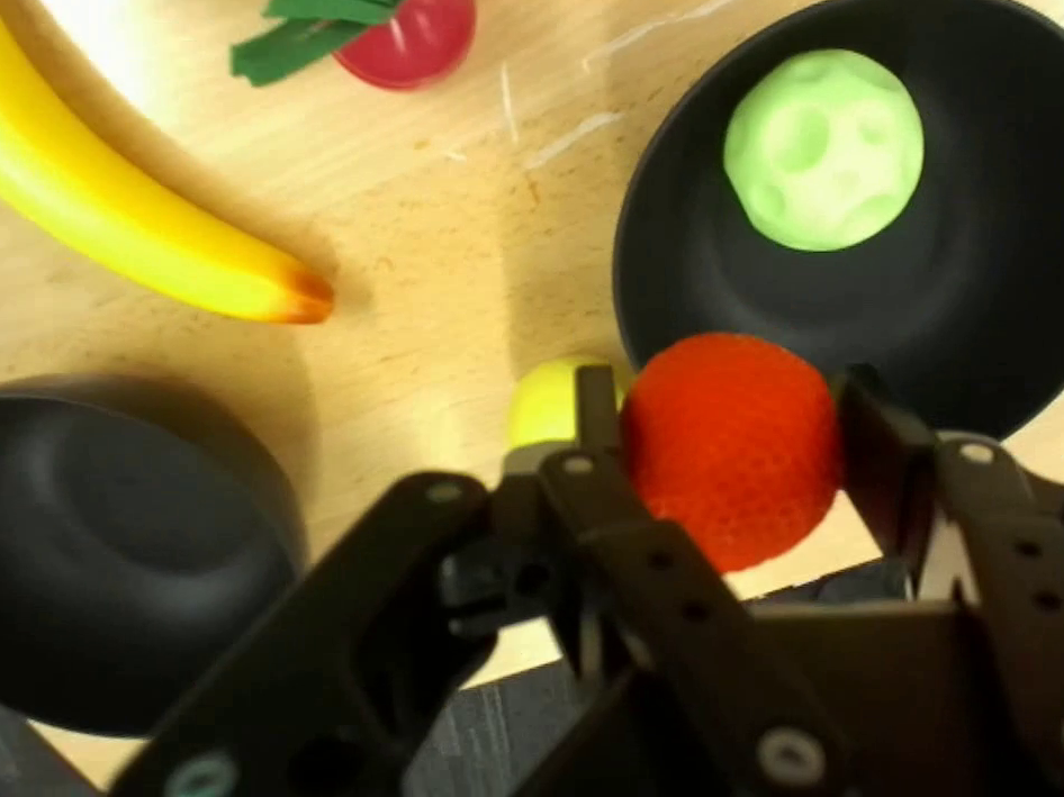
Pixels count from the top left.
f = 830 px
From this photo, how wide is the pale green dimpled fruit located at (x=822, y=137)? No need to be exact. Use a full sentence. -> Side to side, the width of the pale green dimpled fruit located at (x=822, y=137) is about 6 centimetres.
what depth is the red fruit located at (x=728, y=416) at
No need to be exact. Use a full sentence. -> From the viewpoint of this photo, the red fruit located at (x=728, y=416) is 15 centimetres away.
